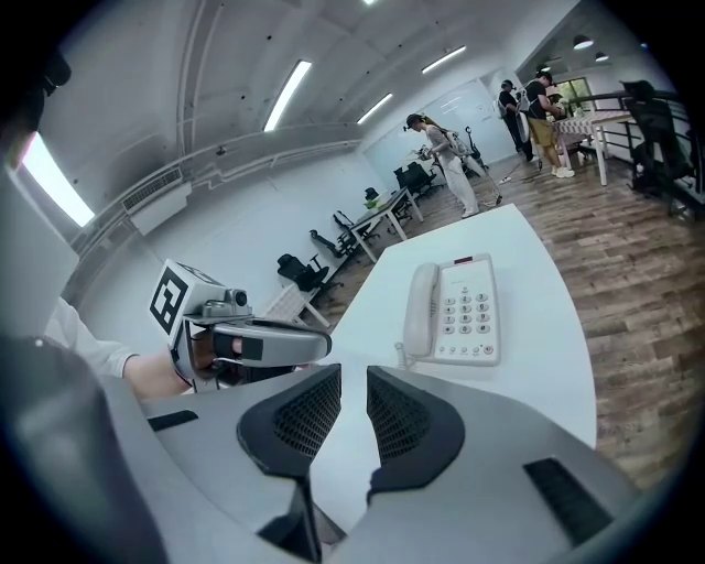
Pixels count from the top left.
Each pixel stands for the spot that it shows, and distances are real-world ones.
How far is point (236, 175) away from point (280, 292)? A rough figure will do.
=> 212 cm
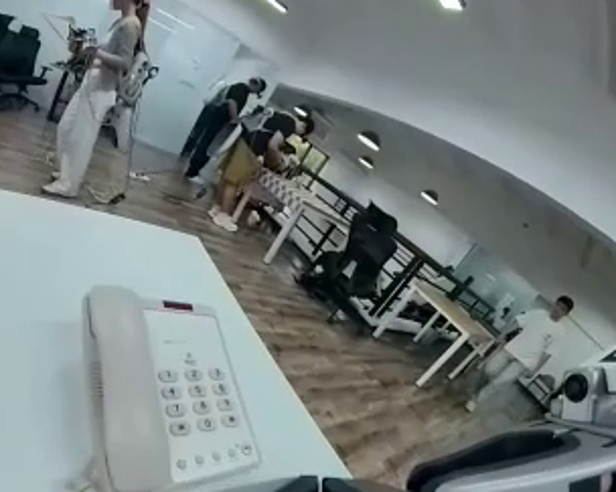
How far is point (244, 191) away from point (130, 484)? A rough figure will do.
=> 349 cm
